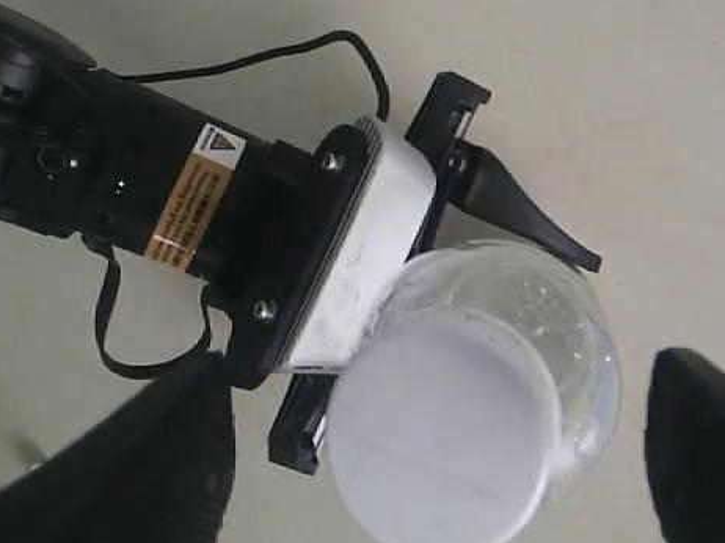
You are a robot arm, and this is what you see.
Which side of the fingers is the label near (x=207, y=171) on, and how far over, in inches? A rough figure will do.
Left by 3 inches

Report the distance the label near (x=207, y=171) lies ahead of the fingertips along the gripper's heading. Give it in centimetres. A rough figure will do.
16 centimetres

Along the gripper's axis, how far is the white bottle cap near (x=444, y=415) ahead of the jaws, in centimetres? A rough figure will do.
1 centimetre

